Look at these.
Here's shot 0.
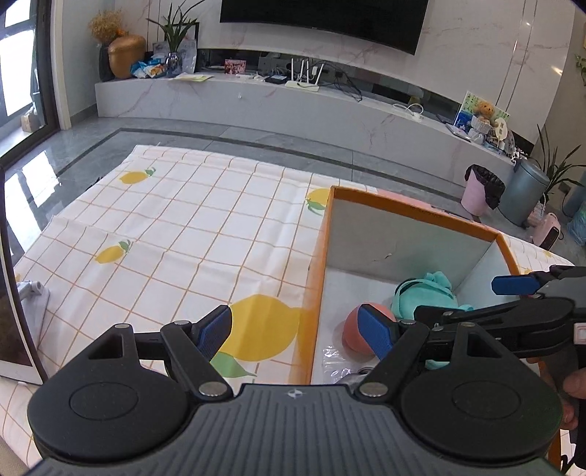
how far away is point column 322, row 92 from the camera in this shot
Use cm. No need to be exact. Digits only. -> 139
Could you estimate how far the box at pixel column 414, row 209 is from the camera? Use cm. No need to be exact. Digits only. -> 26
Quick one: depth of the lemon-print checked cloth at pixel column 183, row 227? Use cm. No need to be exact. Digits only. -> 34
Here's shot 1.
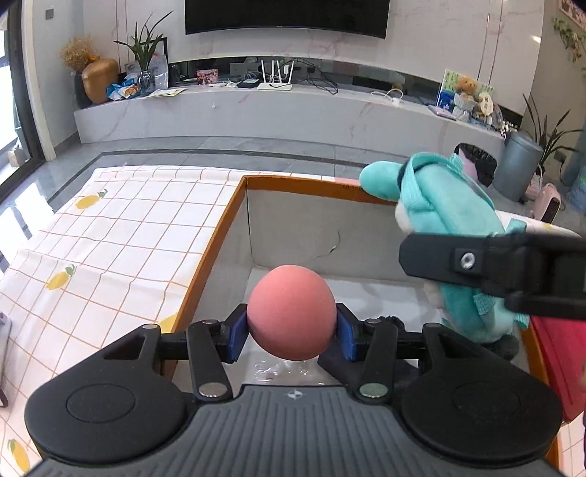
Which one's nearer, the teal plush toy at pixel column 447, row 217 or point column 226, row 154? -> teal plush toy at pixel column 447, row 217
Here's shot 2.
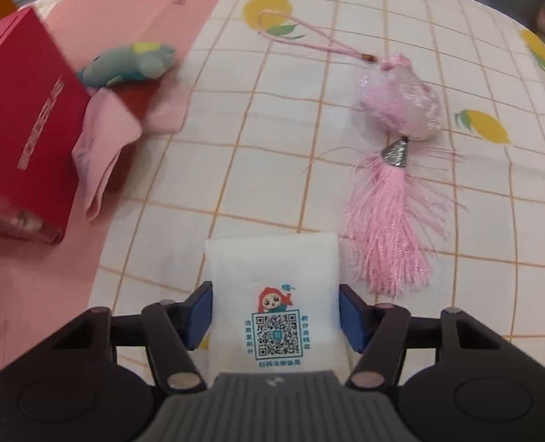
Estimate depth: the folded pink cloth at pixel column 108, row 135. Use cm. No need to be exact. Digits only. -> 16
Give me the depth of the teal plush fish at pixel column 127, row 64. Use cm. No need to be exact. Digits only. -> 19
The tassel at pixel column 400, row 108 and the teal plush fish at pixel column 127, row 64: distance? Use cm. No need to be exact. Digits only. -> 18
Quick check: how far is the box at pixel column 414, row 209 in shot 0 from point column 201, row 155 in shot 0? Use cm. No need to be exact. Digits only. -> 39
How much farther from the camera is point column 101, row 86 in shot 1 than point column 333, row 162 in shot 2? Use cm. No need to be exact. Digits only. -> 116
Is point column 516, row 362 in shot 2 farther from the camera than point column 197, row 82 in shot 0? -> No.
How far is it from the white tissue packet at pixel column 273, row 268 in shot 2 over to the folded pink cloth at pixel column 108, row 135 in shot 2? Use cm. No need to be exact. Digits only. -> 12
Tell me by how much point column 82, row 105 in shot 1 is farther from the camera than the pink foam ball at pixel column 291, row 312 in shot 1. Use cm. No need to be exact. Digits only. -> 133
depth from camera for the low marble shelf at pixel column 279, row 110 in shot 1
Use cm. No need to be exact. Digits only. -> 142
